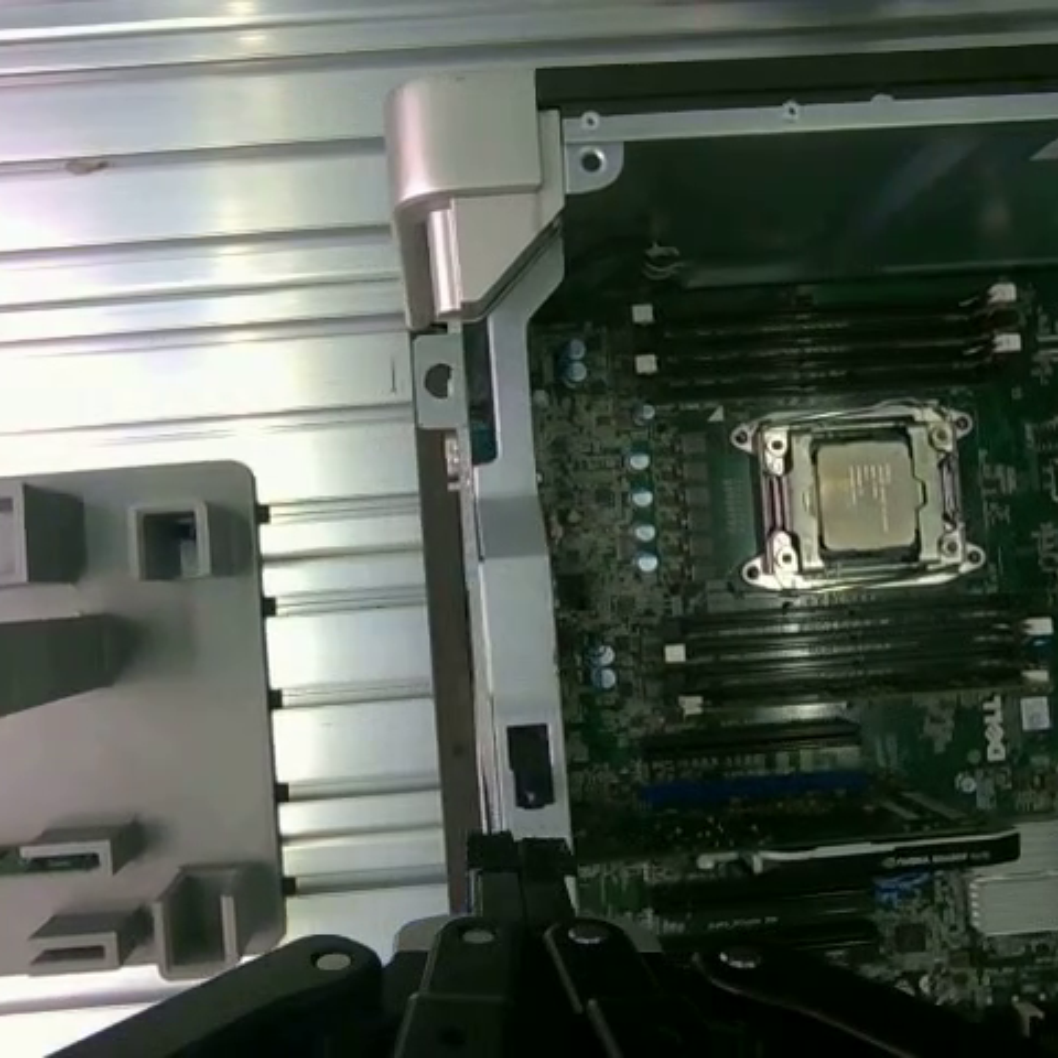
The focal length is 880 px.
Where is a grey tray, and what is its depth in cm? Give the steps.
Position in the image: (234, 664)
Endpoints: (0, 479), (23, 975)
Size in the image = √((23 - 0)² + (975 - 479)²) = 497 px
Actual size ≈ 20.6 cm
Depth = focal length × actual size / size in the image = 880 × 20.6 / 497 = 36.5 cm
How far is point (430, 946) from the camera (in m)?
0.115
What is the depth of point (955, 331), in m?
0.361
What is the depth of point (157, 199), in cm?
38.0
